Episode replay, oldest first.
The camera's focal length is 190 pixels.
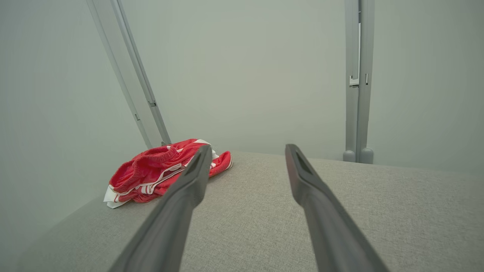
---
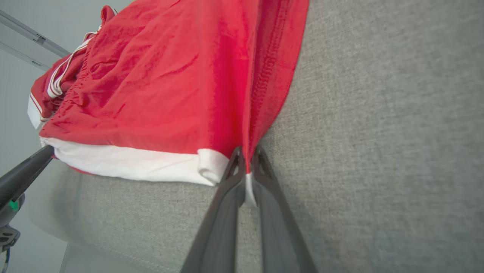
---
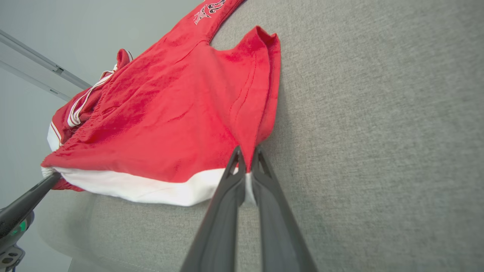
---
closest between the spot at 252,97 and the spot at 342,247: the spot at 342,247
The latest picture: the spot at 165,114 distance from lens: 205 mm
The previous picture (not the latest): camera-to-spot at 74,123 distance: 188 mm
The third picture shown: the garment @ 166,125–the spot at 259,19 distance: 142 mm
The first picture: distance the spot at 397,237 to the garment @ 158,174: 397 mm
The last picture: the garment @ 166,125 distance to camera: 195 mm
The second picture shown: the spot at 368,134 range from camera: 69 mm
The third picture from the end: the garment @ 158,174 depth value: 385 mm
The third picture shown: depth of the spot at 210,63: 175 mm
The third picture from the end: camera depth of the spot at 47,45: 641 mm
